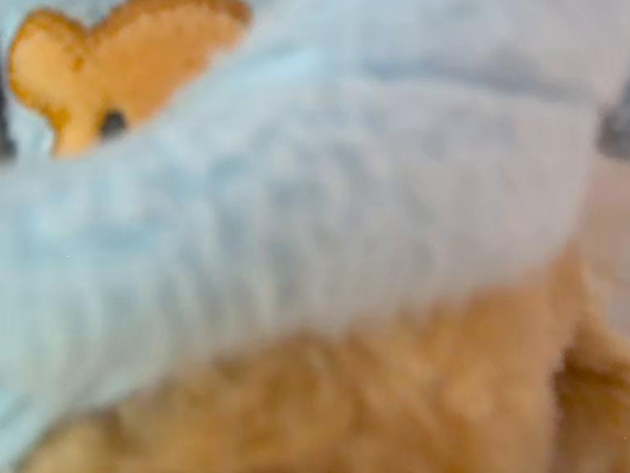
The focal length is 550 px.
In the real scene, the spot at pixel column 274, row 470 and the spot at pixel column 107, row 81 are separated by 37 mm, point to point.
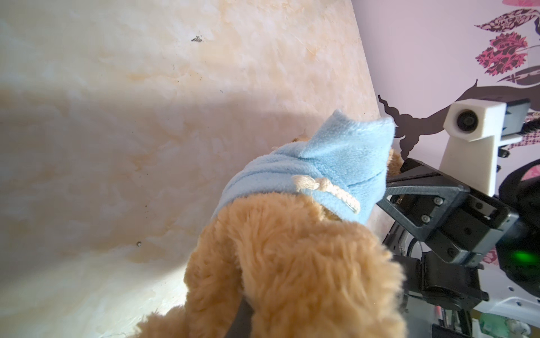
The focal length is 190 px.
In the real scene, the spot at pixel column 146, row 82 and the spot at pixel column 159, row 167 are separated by 75 mm, point to point.
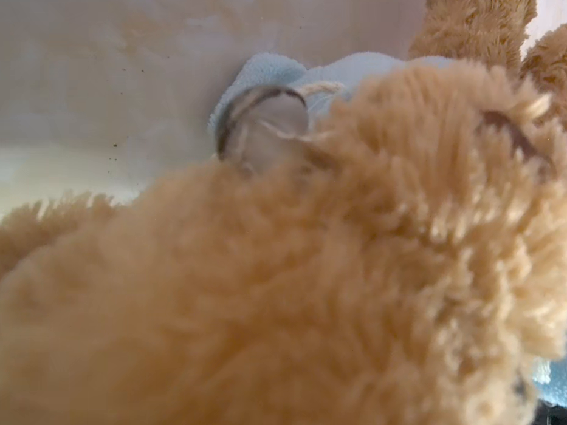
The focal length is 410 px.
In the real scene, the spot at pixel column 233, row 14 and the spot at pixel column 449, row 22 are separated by 115 mm, point to point.
